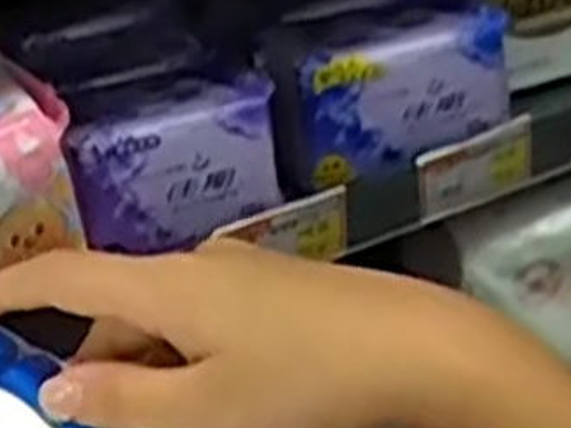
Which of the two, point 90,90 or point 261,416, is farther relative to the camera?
point 90,90

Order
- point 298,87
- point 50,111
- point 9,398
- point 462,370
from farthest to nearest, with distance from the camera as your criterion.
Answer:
1. point 298,87
2. point 50,111
3. point 9,398
4. point 462,370

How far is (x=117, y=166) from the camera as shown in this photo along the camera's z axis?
57.4 centimetres

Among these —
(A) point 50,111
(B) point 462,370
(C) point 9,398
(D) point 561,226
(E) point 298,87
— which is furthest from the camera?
(D) point 561,226

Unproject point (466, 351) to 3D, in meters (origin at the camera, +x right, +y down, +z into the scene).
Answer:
(0.046, 0.035, 0.318)

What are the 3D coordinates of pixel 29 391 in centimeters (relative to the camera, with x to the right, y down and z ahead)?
(-7.3, 5.1, 36.6)

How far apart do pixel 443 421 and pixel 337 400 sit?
2.8 cm

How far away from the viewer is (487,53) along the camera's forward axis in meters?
0.626

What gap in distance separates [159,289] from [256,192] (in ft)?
0.873

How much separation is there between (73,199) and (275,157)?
0.360 feet

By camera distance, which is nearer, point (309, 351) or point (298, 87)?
point (309, 351)

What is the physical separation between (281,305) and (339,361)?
0.074 ft

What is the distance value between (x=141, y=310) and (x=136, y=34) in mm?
351

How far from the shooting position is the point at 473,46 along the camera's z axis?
0.623 metres

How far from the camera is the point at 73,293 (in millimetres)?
356

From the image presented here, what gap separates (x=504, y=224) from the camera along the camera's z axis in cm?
70.9

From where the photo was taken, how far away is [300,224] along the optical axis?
2.047ft

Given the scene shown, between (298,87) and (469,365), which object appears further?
(298,87)

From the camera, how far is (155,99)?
59.7 cm

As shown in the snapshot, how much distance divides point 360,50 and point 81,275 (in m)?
0.302

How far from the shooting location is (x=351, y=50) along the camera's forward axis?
62.6cm

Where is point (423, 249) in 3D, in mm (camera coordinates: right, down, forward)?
(80, 20, 728)

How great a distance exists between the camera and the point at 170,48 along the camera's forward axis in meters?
0.650
